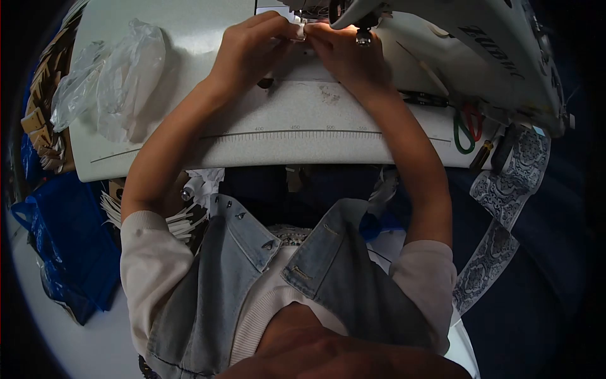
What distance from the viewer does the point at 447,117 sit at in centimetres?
26.2

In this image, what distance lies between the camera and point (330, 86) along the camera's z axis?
23.6 cm

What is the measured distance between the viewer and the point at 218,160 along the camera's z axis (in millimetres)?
267

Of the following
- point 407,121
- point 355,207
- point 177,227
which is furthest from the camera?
point 177,227

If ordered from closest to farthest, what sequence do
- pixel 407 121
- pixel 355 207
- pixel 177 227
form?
pixel 407 121 < pixel 355 207 < pixel 177 227

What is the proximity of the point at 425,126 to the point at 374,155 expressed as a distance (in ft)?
0.36

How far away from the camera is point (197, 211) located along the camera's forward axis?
36.40 inches

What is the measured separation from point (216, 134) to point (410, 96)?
0.30 meters

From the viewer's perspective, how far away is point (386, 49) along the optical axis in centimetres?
21.1

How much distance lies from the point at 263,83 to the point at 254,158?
10.7 centimetres

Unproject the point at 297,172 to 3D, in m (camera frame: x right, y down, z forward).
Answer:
(-0.014, -0.057, 0.610)

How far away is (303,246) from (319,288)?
0.197 ft

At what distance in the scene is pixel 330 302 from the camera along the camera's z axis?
7.43 inches

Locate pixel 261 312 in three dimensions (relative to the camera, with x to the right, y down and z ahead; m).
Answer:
(-0.046, 0.138, 0.184)

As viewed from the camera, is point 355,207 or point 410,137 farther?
point 355,207

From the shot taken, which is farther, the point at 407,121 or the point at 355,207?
the point at 355,207

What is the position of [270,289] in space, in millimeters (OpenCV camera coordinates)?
(-40, 122, 214)

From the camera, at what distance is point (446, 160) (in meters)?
0.30

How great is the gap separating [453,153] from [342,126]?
24.6 centimetres

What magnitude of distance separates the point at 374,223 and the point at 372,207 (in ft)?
0.42

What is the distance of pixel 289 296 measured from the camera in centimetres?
21.7

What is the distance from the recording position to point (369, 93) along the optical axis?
0.20m

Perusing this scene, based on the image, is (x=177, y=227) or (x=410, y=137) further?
(x=177, y=227)
